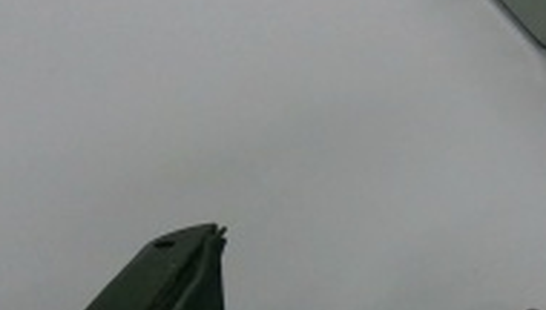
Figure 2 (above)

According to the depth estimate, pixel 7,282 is sixteen centimetres from the camera.
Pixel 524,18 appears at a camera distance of twenty-two centimetres.
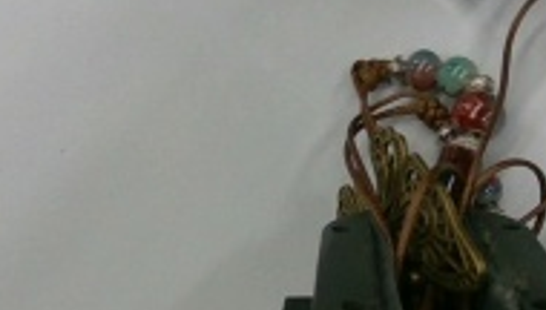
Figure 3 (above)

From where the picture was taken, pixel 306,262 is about thirteen centimetres away.
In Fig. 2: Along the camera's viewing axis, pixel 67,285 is sixteen centimetres out.
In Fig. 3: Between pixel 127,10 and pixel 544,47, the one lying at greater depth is pixel 127,10.
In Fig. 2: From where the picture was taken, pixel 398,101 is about twenty centimetres away.
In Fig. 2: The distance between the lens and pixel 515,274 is sixteen centimetres.
